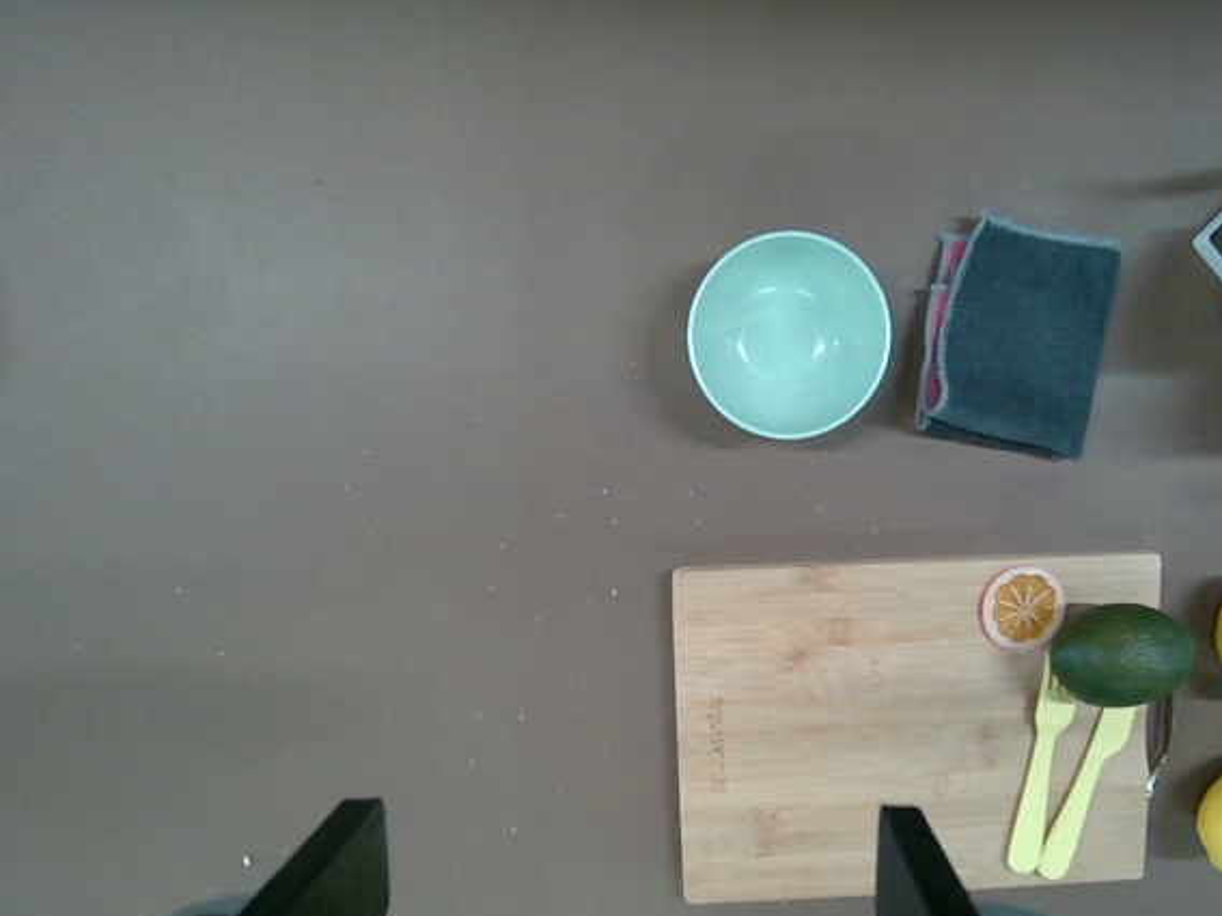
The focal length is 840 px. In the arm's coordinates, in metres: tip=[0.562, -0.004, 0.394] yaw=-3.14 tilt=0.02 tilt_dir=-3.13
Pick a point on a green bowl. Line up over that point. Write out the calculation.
Green bowl: at (787, 313)
Spot straight below the gripper: (660, 542)
Offset right in the picture ≈ 0.083 m
Offset up in the picture ≈ 0.146 m
Picture right, in the arm's axes = (cos(yaw), sin(yaw)) = (cos(-3.14), sin(-3.14)) = (-1.000, -0.002)
Picture up, in the arm's axes = (-sin(yaw), cos(yaw)) = (0.002, -1.000)
Move = offset right × picture right + offset up × picture up = 0.083 × (-1.000, -0.002) + 0.146 × (0.002, -1.000) = (-0.083, -0.146) m
Target = tip + move = (0.562, -0.004) + (-0.083, -0.146) = (0.479, -0.150) m
Distance to move = √((-0.083)² + (-0.146)²) = 0.168 m
Lined up to begin with (within 0.02 m)? 0.168 ≥ 0.02, so no
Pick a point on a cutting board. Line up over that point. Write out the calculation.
Cutting board: at (845, 690)
Spot straight below the gripper: (660, 542)
Offset right in the picture ≈ 0.123 m
Offset up in the picture ≈ -0.101 m
Picture right, in the arm's axes = (cos(yaw), sin(yaw)) = (cos(-3.14), sin(-3.14)) = (-1.000, -0.002)
Picture up, in the arm's axes = (-sin(yaw), cos(yaw)) = (0.002, -1.000)
Move = offset right × picture right + offset up × picture up = 0.123 × (-1.000, -0.002) + (-0.101) × (0.002, -1.000) = (-0.123, 0.101) m
Target = tip + move = (0.562, -0.004) + (-0.123, 0.101) = (0.439, 0.097) m
Distance to move = √((-0.123)² + 0.101²) = 0.159 m
Lined up to begin with (within 0.02 m)? 0.159 ≥ 0.02, so no
